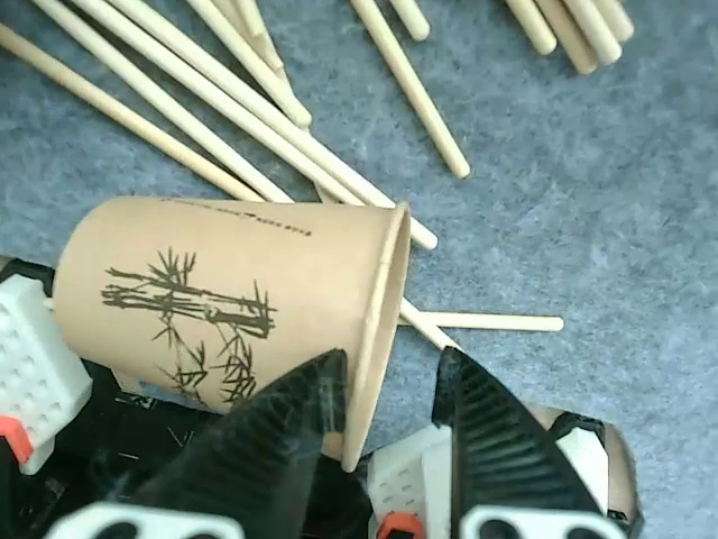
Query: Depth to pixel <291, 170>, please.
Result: 16.9 centimetres from the camera.
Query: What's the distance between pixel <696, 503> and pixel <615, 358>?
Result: About 10.0 centimetres apart.
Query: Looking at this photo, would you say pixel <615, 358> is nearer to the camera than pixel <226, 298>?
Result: no
